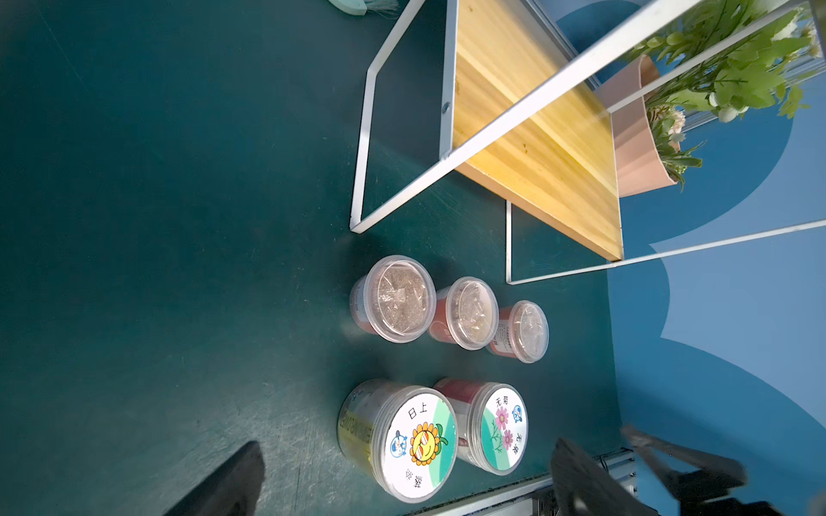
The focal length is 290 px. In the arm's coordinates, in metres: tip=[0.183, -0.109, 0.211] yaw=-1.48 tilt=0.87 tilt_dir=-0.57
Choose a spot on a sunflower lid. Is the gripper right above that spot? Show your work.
Sunflower lid: at (420, 448)
Where the gripper would land: (274, 374)
Offset right in the picture ~ 0.095 m
Offset up in the picture ~ -0.052 m
Picture right, in the arm's axes = (cos(yaw), sin(yaw)) = (cos(-1.48), sin(-1.48)) = (0.091, -0.996)
Picture up, in the arm's axes = (-sin(yaw), cos(yaw)) = (0.996, 0.091)
Move = offset right * picture right + offset up * picture up = 0.095 * (0.091, -0.996) + (-0.052) * (0.996, 0.091) = (-0.043, -0.099) m
Target = tip + move = (0.183, -0.109) + (-0.043, -0.099) = (0.140, -0.208) m
Distance to move = sqrt((-0.043)**2 + (-0.099)**2) = 0.108 m
Lined up (within 0.02 m)? 0.108 >= 0.02, so no
